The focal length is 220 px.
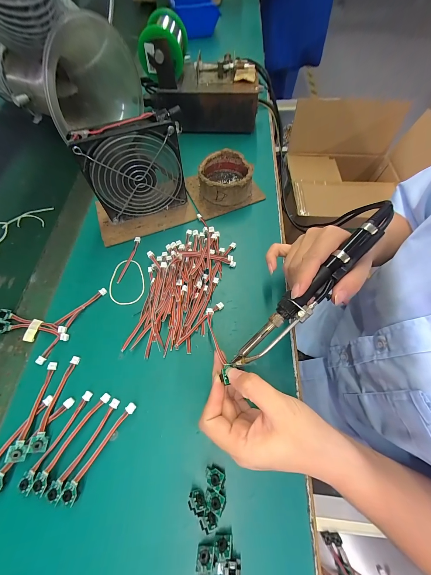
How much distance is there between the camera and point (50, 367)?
0.817 ft

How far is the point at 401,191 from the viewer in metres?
0.331

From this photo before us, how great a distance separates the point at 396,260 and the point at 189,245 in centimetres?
25.1

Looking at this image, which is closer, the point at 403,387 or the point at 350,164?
the point at 403,387

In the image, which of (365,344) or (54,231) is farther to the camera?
(54,231)

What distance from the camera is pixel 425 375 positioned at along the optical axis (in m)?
0.189

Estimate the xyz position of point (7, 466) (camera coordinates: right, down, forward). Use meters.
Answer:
(-0.191, 0.165, 0.207)

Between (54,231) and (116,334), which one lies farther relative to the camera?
(54,231)

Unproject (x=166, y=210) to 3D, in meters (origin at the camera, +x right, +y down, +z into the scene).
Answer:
(-0.078, -0.121, 0.354)

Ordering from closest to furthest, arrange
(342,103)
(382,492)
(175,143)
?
(382,492) → (175,143) → (342,103)

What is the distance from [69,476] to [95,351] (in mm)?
113

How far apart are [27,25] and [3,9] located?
0.063ft

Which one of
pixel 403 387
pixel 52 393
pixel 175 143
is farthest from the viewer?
pixel 175 143

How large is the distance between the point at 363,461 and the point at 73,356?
0.968 feet

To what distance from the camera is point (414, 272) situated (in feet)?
0.709

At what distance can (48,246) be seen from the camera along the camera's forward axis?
13.14 inches

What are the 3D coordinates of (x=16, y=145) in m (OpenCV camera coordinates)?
(-0.398, -0.284, 0.448)

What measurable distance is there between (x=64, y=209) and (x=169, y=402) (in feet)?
1.126

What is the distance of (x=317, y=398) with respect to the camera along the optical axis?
355 mm

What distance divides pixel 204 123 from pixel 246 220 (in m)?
0.236

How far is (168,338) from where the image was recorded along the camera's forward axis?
0.868 ft

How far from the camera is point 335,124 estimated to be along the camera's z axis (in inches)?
33.89

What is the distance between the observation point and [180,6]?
660 millimetres
